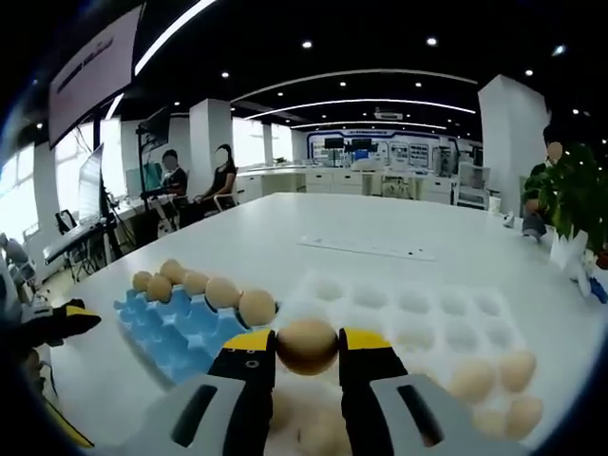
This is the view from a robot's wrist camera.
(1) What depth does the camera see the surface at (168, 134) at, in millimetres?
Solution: Roughly 1196mm
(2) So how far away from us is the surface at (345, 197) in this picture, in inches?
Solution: Roughly 37.2in
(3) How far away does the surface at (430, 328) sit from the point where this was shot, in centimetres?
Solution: Roughly 15.9cm
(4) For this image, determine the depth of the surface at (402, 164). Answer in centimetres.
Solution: Roughly 280.2cm
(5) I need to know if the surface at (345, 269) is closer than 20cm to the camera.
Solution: No
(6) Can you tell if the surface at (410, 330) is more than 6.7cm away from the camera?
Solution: Yes
